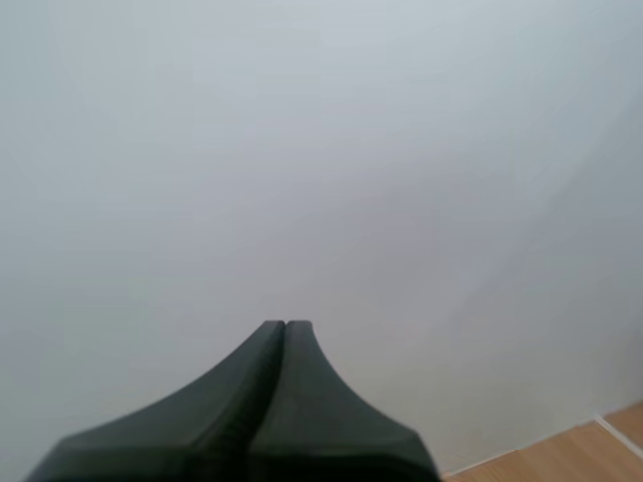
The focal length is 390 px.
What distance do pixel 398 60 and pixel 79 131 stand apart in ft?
0.997

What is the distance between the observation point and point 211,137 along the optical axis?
36.8 centimetres

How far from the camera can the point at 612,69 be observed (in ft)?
1.467

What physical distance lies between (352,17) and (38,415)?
0.523 meters

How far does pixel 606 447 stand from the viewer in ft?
1.863

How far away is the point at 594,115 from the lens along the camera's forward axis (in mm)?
459

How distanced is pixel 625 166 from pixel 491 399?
1.175 ft

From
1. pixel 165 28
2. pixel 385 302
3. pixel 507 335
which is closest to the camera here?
pixel 165 28

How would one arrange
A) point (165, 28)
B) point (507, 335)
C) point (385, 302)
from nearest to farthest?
point (165, 28) → point (385, 302) → point (507, 335)

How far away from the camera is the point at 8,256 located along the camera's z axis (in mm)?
359

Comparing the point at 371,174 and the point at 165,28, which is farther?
the point at 371,174

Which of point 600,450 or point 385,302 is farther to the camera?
point 600,450

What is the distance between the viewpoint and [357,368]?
0.490 m

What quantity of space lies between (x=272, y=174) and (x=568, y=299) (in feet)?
1.427

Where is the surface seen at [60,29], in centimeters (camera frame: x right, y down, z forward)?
(-21.7, -17.1, 31.3)

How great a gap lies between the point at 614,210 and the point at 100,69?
1.980 ft

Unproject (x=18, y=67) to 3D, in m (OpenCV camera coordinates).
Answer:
(-0.252, -0.140, 0.314)

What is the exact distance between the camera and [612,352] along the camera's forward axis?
1.908 feet

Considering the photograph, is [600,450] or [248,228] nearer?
[248,228]

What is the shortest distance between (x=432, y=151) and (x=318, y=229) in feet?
0.493

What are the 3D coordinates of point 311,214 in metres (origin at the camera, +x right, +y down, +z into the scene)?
(-0.018, -0.027, 0.417)

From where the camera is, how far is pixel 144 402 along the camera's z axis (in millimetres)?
440

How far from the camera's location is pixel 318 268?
0.439m
